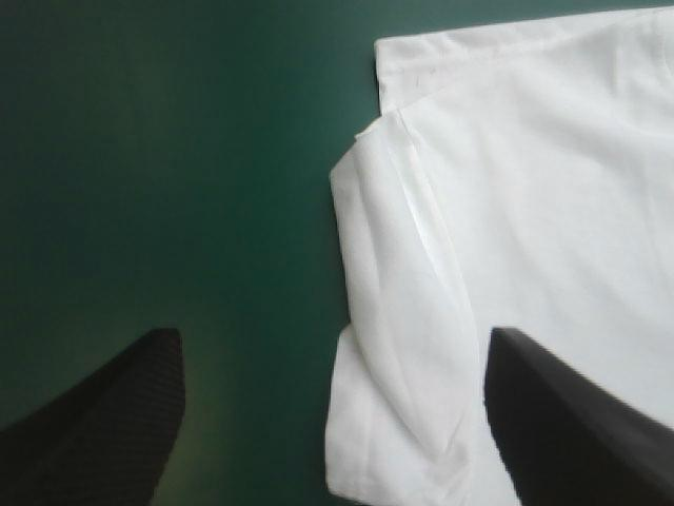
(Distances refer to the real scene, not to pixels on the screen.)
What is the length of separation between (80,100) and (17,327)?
0.146 metres

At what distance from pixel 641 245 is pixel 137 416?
0.308m

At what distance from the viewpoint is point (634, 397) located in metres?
0.295

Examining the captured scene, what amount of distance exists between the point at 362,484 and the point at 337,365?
0.200 ft

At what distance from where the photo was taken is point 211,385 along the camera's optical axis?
0.300 m

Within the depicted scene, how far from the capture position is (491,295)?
0.310 meters

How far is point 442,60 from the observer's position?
338mm

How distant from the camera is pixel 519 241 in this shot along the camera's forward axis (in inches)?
12.43

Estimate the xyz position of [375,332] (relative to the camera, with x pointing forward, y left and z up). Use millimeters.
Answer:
(281, -23, -57)

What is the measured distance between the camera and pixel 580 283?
0.309 meters

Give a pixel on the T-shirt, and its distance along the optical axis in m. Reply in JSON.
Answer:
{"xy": [526, 211], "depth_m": 0.319}

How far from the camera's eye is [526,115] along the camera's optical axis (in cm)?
33.2

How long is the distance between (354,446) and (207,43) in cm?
26.1

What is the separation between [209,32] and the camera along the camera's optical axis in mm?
343

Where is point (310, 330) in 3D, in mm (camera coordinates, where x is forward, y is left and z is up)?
(305, 13, -61)
